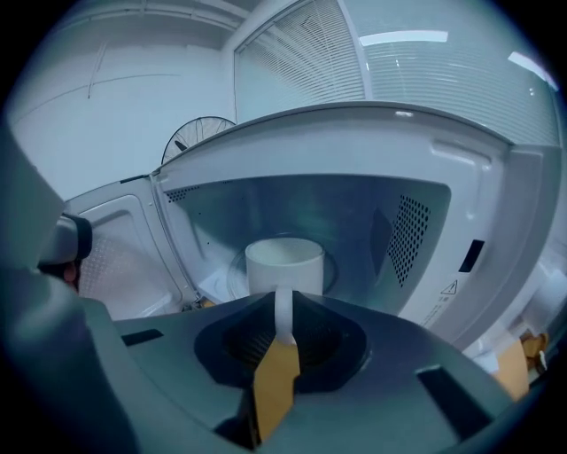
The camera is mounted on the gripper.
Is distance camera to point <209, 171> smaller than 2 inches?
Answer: No
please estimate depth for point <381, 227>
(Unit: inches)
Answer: 6.6 inches
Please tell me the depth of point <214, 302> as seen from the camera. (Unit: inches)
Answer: 8.2 inches
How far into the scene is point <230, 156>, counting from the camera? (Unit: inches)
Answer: 3.2 inches
